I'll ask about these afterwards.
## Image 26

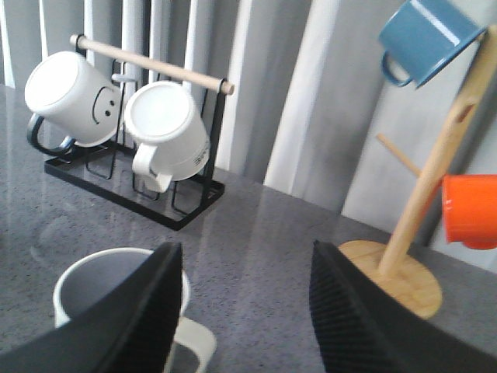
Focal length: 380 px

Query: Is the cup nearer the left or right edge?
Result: left
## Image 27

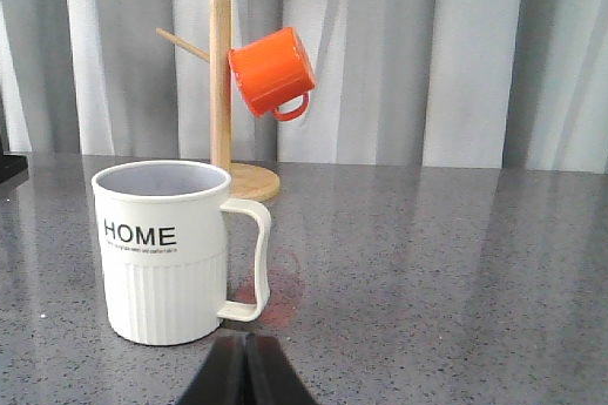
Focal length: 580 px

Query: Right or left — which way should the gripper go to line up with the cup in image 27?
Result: left
